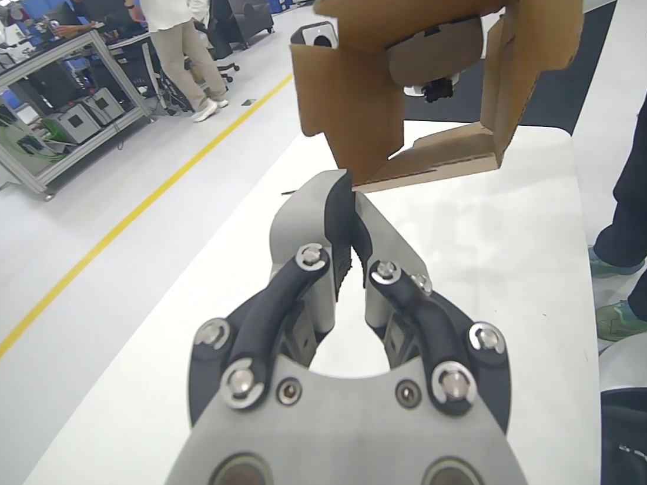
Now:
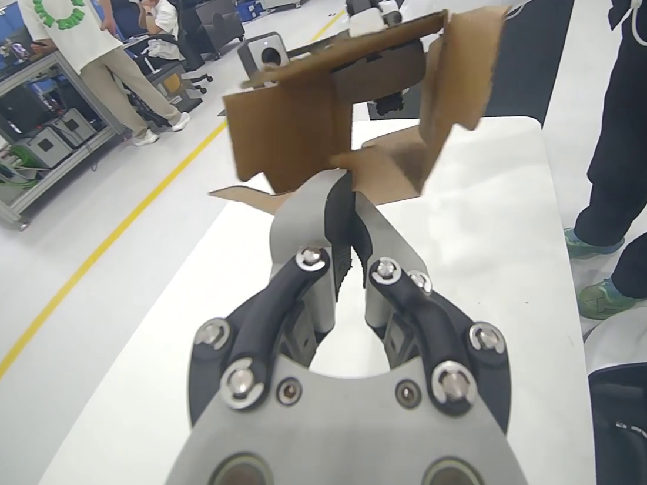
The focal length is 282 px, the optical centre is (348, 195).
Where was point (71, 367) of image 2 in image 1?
[85, 336]
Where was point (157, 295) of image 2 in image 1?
[172, 274]
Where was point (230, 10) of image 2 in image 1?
[260, 2]
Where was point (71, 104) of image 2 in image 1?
[103, 83]
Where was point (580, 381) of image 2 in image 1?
[592, 397]
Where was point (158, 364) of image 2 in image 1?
[175, 339]
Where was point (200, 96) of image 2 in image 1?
[226, 84]
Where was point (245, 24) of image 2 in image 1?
[274, 16]
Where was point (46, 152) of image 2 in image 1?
[75, 128]
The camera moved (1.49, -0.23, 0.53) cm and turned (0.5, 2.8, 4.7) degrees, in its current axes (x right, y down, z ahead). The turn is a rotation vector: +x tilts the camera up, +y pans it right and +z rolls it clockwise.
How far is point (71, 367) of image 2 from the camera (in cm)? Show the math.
Match in image 1: (85, 336)
Lens distortion: too large to triangulate
Depth by eye: about 111.2 cm
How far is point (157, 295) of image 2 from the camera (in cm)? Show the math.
Match in image 1: (172, 274)
Lens distortion: small
Without the rotation = (172, 274) rotated by (-0.5, -2.8, -4.7) degrees = (159, 294)
Disparity in x = 159 - 157 = 2 px, too small to triangulate
Depth by eye: about 128.0 cm
